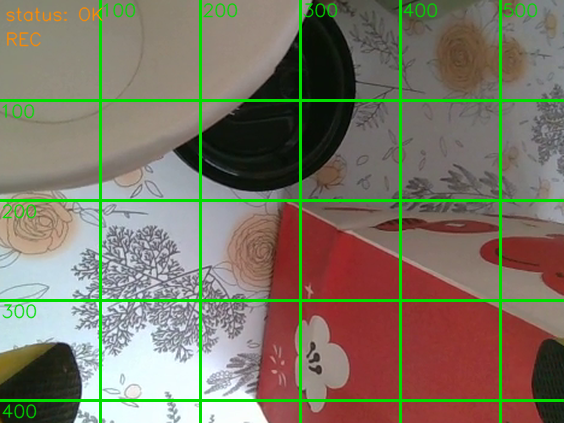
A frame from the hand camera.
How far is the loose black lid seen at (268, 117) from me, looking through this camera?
21.8cm
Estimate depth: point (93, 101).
15.4cm
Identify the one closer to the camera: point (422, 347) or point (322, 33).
point (422, 347)
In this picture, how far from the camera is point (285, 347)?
22.5cm
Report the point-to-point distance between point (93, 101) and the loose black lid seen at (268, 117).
8.5cm
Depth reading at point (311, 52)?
21.4cm
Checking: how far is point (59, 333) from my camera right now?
21.0cm
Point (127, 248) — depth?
21.7cm
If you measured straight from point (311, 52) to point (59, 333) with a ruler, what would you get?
16.8cm
